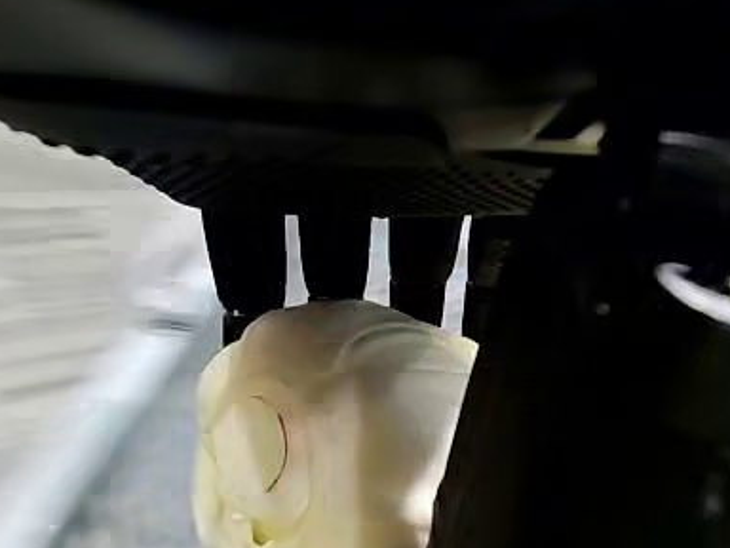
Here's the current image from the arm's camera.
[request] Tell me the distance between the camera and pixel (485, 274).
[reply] 13.9cm.
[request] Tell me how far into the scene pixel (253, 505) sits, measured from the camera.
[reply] 10.2cm.
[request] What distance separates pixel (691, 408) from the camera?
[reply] 4.4cm.
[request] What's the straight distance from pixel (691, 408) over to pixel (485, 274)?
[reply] 9.6cm.
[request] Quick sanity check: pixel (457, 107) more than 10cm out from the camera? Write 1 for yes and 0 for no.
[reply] 0
